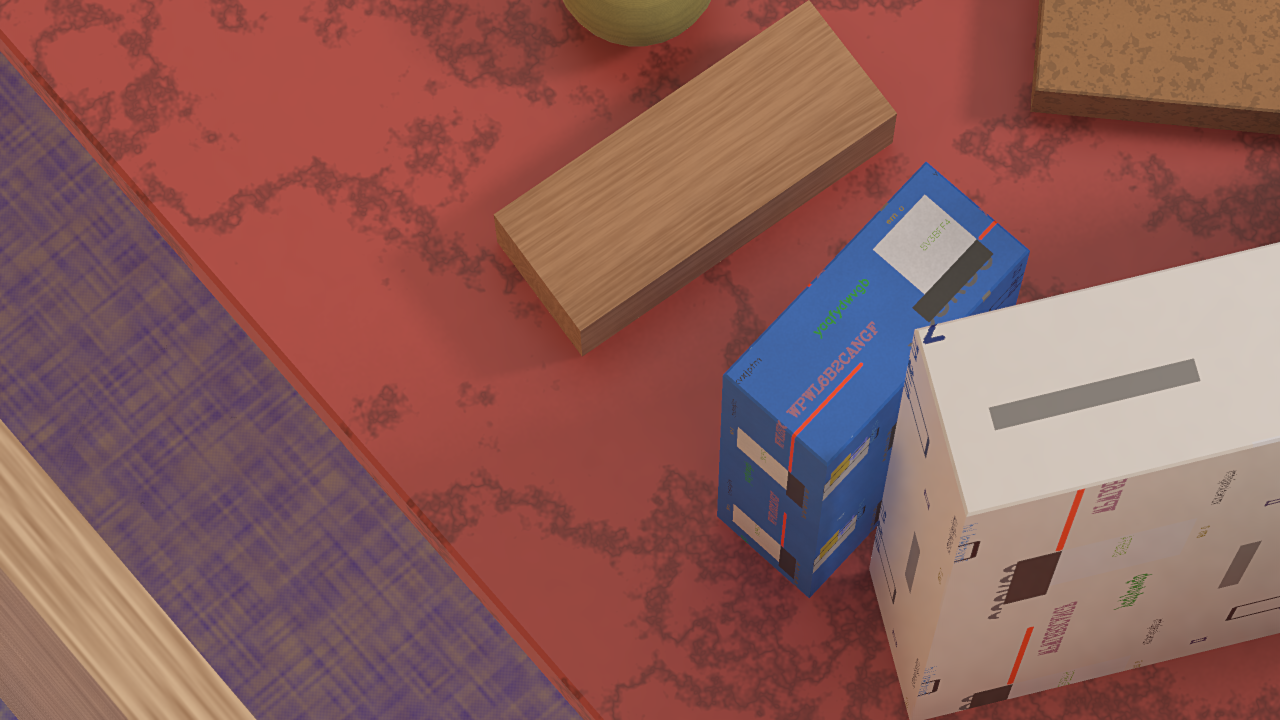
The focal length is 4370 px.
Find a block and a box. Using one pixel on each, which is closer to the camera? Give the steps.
Block: pixel (695, 177), depth ~ 146.3 cm
Box: pixel (850, 375), depth ~ 129.2 cm
Compare the depths: 129.2 < 146.3
Closer to the camera: box
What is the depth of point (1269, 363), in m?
1.178
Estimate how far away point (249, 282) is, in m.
1.486
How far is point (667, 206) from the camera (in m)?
1.460
